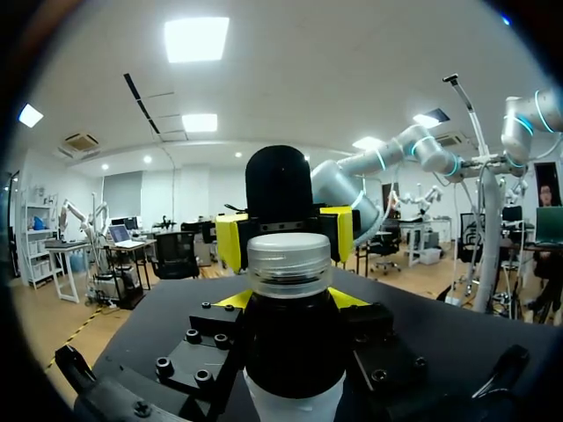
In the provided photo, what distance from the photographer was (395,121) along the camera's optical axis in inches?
82.44

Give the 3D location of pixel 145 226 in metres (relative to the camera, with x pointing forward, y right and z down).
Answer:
(3.130, -3.013, 0.207)

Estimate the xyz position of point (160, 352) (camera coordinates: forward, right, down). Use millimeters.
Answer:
(194, -213, 228)

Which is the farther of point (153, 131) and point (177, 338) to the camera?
point (153, 131)

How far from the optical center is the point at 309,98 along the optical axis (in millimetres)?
1781

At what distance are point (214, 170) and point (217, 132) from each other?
1.259m

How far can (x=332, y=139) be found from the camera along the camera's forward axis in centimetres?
285.3

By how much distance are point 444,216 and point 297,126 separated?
4111 millimetres

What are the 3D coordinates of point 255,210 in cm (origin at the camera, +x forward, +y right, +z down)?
(20.6, -3.5, -0.7)

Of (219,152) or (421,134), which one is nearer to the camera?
(421,134)

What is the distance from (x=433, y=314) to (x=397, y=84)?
2.079m

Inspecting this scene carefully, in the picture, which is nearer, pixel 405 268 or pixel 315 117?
pixel 315 117

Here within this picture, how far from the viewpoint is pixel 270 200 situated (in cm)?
20.0

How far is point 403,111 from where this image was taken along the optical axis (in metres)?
1.786

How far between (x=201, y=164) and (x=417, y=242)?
4.971 metres

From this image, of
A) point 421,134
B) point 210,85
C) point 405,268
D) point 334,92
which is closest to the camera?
point 421,134

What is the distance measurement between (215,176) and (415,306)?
3811mm

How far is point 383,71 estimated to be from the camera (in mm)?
1183

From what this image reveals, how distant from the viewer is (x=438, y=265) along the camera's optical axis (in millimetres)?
2559

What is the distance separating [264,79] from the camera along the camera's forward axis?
1.440 m

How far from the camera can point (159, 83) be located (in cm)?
114.6

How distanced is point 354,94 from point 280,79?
84.0cm

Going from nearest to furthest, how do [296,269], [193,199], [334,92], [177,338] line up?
[296,269] → [177,338] → [334,92] → [193,199]
